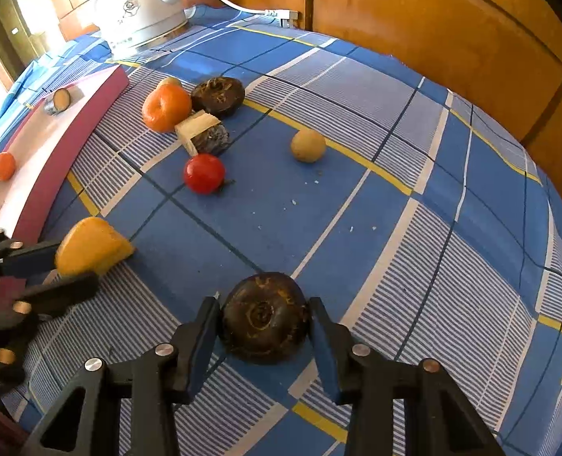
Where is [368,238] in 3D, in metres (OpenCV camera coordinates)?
(0.054, 0.006, 0.145)

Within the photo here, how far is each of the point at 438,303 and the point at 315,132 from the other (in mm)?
140

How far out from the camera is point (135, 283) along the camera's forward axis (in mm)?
127

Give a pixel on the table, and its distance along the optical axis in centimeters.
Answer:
(447, 278), 13.4 centimeters

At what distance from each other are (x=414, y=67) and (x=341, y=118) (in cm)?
21.9

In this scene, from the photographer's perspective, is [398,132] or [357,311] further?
[398,132]

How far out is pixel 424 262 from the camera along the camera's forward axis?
13.9 cm

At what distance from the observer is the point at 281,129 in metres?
0.183

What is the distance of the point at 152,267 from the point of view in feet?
0.433

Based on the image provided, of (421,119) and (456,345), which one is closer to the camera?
(456,345)

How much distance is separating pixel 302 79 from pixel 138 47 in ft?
0.953

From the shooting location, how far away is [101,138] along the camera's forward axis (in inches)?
7.02

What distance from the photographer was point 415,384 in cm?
6.1

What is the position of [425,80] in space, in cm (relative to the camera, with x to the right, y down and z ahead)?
(18.7, -18.7, 22.8)

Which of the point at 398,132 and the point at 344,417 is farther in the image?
the point at 398,132

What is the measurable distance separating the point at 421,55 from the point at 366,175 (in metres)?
0.263

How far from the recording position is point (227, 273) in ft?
0.439

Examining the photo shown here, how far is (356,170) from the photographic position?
16.7cm

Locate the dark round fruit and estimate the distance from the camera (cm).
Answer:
(265, 318), 10.3 cm
